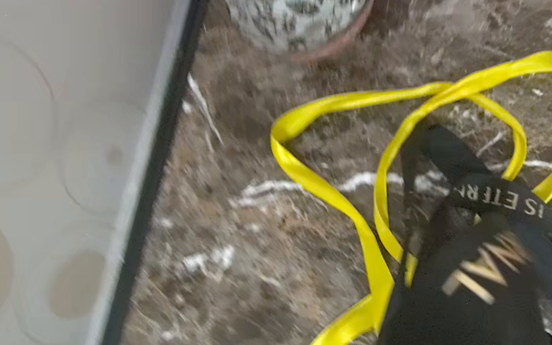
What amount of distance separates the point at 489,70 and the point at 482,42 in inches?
1.38

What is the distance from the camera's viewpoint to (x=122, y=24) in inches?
16.12

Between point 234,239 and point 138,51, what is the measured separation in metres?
0.205

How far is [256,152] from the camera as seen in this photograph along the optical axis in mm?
340

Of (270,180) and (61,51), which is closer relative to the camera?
(270,180)

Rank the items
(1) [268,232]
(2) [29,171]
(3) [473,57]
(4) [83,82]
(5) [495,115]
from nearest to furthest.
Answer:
(5) [495,115] < (3) [473,57] < (1) [268,232] < (2) [29,171] < (4) [83,82]

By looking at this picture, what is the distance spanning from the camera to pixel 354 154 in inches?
11.92

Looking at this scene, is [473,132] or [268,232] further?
[268,232]

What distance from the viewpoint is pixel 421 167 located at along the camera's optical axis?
27.8cm

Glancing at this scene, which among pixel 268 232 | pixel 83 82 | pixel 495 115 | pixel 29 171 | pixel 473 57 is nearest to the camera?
pixel 495 115

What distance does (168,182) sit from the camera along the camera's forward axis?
372mm

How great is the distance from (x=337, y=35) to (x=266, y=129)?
0.331 feet

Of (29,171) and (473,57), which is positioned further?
(29,171)

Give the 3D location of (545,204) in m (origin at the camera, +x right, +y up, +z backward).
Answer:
(0.169, -0.019, -0.223)

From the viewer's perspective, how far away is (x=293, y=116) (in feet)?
1.051

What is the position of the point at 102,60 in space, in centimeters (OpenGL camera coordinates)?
(-14.4, 9.1, -39.7)

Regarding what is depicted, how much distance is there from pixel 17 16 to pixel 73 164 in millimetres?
112

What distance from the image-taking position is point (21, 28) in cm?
34.1

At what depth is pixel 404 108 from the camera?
29.0cm

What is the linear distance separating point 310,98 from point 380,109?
59mm

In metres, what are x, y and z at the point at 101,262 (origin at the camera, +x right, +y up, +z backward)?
(-0.156, -0.079, -0.425)

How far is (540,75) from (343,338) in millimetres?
222

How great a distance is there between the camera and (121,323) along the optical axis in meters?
0.376
